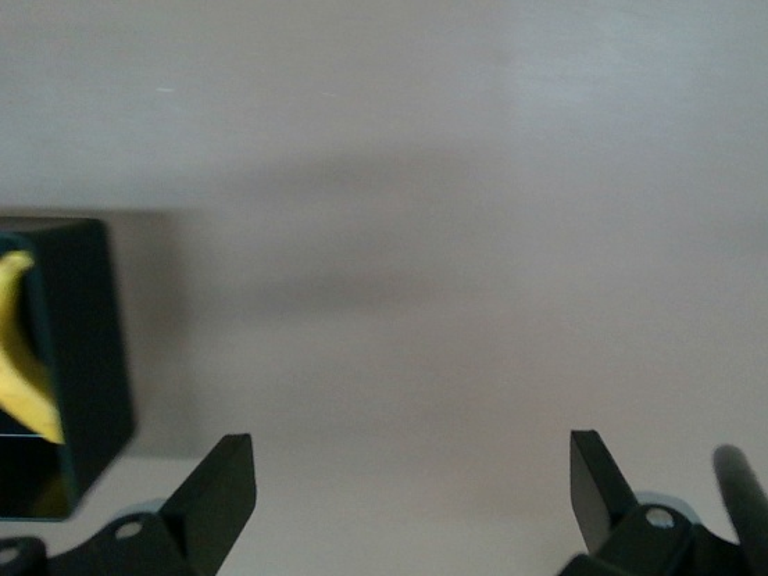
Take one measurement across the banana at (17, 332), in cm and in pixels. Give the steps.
Physical size ≈ 14.7 cm
Opposite edges: (4, 254), (33, 430)
Apparent size = √((33 - 4)² + (430 - 254)²) = 178 px
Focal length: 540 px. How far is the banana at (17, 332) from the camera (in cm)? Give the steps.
Distance from the camera = focal length · physical size / apparent size = 540 · 14.7 / 178 = 44.6 cm
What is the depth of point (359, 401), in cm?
50.8
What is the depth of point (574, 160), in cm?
44.7
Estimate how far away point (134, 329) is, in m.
0.494
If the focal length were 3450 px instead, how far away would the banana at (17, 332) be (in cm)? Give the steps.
Distance from the camera = focal length · physical size / apparent size = 3450 · 14.7 / 178 = 284.9 cm
